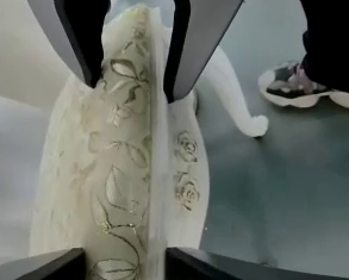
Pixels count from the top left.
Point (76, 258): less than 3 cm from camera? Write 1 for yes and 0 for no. 0
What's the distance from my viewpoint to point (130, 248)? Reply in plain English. Point (130, 248) appears at a camera distance of 7.8 cm.
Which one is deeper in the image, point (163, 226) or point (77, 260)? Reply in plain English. Looking at point (77, 260) and point (163, 226), the one further back is point (163, 226).
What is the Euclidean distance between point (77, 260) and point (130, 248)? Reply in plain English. As the crow flies, point (77, 260) to point (130, 248) is 2.7 cm.
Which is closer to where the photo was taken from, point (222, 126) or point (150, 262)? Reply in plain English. In the comparison between point (222, 126) and point (150, 262), the closer to the camera is point (150, 262).
